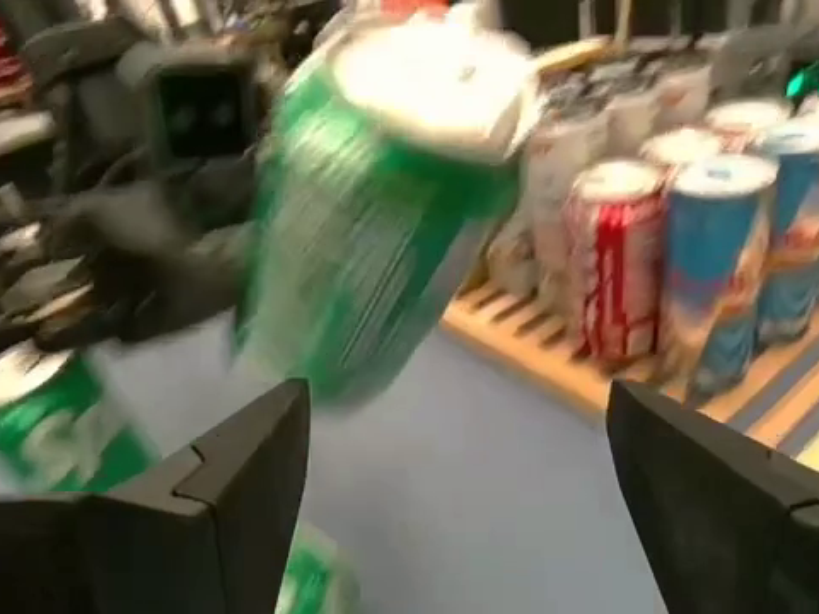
If the image is turned a quarter turn counterclockwise, does the Coke can at (615, 214) end up higher or lower than the blue-tabbed can at (807, 144)?
=> lower
If the blue-tabbed can at (807, 144) were moved to the opposite side of the gripper, would it then be to the left of the gripper from the camera's view?
=> yes
After rotating this photo by 180 degrees, is the Coke can at (615, 214) to the right or left of the green canned beverage at (405, 113)?
=> left
